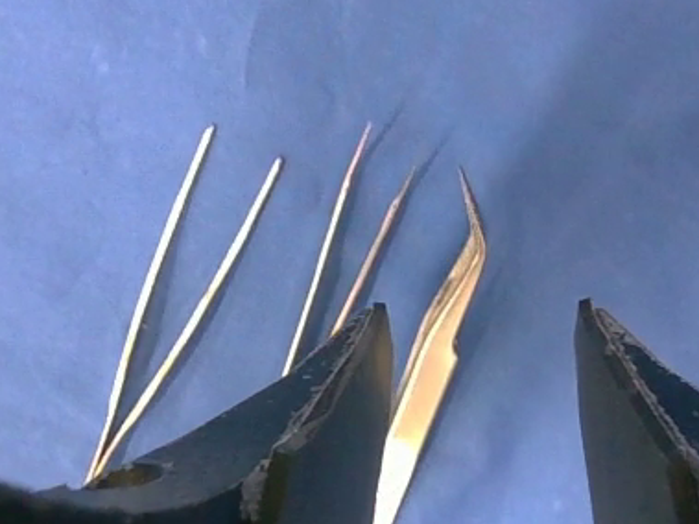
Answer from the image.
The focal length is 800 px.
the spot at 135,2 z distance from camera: 159 mm.
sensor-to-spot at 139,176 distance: 173 mm.
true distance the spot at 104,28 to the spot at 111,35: 2 mm.
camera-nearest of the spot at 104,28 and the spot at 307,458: The spot at 307,458.
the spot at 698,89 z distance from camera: 154 mm.
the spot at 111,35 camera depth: 162 mm.
